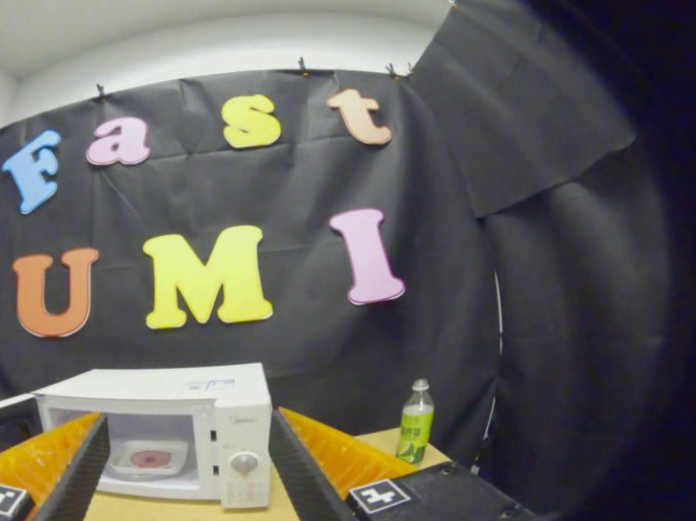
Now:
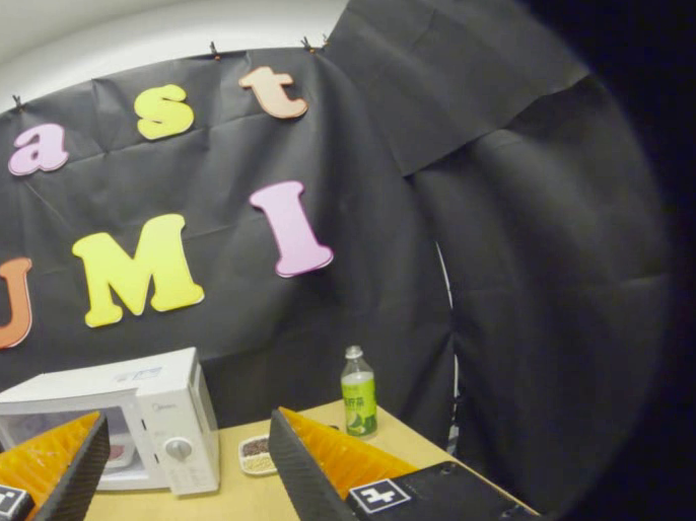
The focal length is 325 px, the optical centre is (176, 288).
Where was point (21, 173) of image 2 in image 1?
[99, 163]
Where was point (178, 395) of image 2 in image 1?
[258, 410]
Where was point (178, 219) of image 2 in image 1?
[255, 231]
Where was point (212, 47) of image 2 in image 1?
[301, 62]
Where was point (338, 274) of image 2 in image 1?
[405, 307]
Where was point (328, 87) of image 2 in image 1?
[412, 118]
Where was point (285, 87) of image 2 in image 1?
[371, 113]
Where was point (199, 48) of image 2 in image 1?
[288, 62]
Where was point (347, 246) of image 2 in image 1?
[417, 281]
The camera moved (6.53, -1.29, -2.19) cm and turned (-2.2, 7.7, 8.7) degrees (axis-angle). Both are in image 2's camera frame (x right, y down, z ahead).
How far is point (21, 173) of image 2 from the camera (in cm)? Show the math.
In image 1: (99, 163)
Lens distortion: too large to triangulate
Depth by eye ≈ 92.8 cm
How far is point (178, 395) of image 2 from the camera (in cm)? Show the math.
In image 1: (258, 410)
Lens distortion: too large to triangulate
Depth by eye ≈ 43.2 cm
